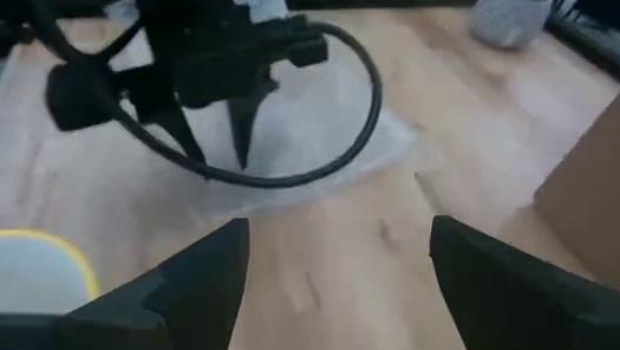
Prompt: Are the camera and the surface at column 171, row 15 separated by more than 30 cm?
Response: No

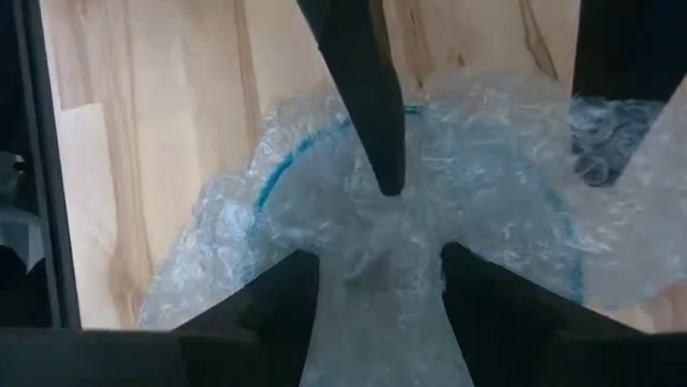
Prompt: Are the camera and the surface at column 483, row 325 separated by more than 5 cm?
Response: Yes

